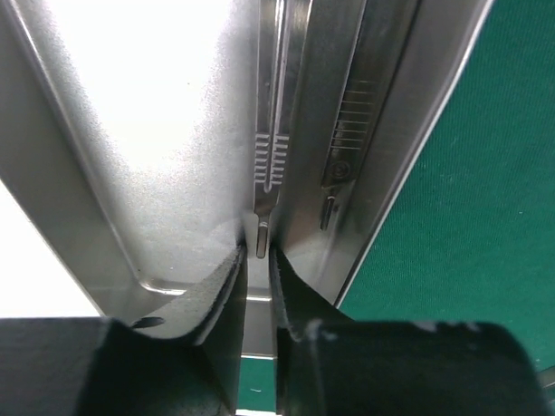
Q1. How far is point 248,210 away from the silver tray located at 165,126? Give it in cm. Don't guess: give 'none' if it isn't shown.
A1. 4

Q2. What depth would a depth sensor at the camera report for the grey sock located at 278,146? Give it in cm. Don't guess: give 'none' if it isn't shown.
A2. none

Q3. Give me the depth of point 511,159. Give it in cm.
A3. 10

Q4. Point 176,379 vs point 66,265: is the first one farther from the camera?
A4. no

